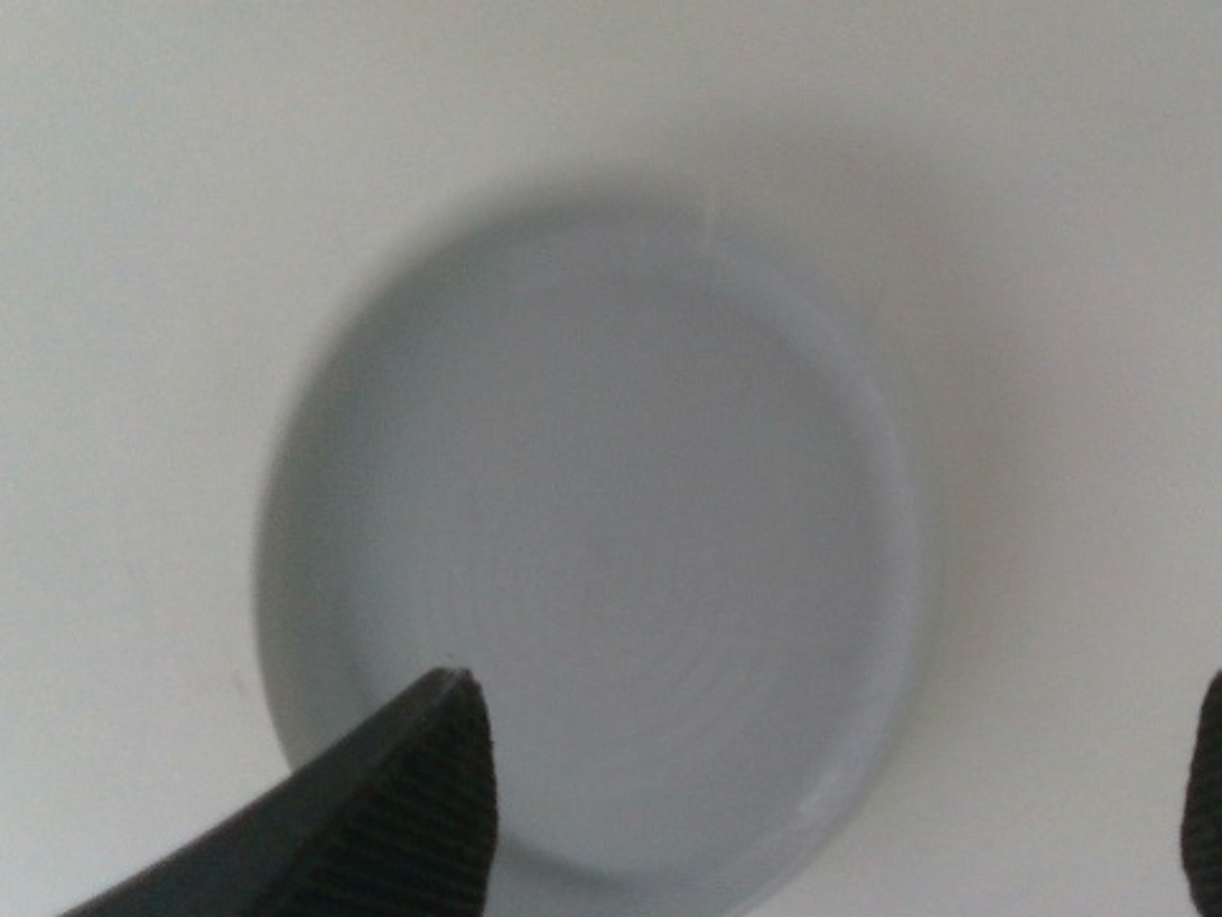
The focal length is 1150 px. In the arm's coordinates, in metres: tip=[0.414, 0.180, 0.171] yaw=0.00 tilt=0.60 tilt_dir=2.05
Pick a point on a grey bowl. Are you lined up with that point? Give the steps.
Grey bowl: at (599, 495)
Going straight down, the gripper lands at: (1011, 714)
Offset right in the picture: about -0.105 m
Offset up in the picture: about 0.055 m
Picture right, in the arm's axes = (cos(yaw), sin(yaw)) = (cos(0.00), sin(0.00)) = (1.000, 0.000)
Picture up, in the arm's axes = (-sin(yaw), cos(yaw)) = (0.000, 1.000)
Move = offset right * picture right + offset up * picture up = -0.105 * (1.000, 0.000) + 0.055 * (0.000, 1.000) = (-0.105, 0.055) m
Goal = tip + move = (0.414, 0.180) + (-0.105, 0.055) = (0.309, 0.235) m
Length of the move = sqrt((-0.105)^2 + 0.055^2) = 0.119 m
Lined up (within 0.02 m)? 0.119 >= 0.02, so no
